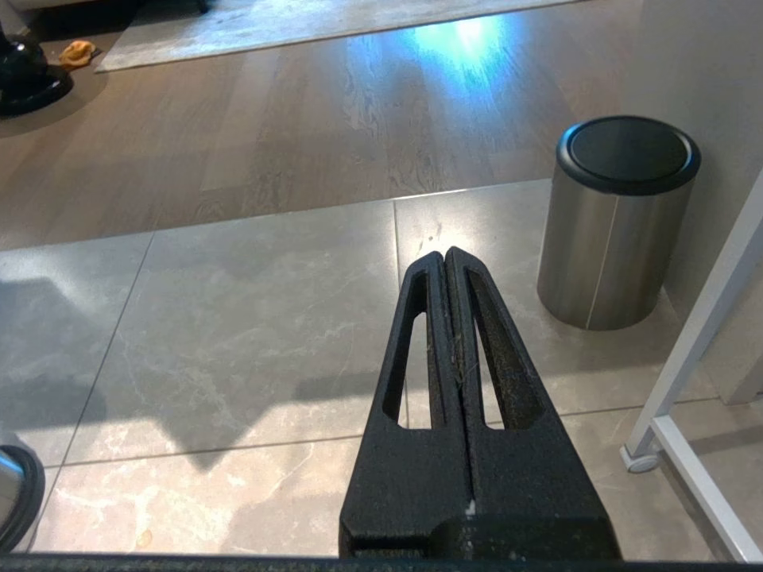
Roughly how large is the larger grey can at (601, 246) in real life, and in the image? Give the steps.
Real span: about 36.1 cm
Edge pixels: (577, 327), (640, 117)
Span in the image = sqrt((640 - 577)^2 + (327 - 117)^2) = 219 px
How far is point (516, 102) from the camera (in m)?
1.410
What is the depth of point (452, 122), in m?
1.383
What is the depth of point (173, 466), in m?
0.828
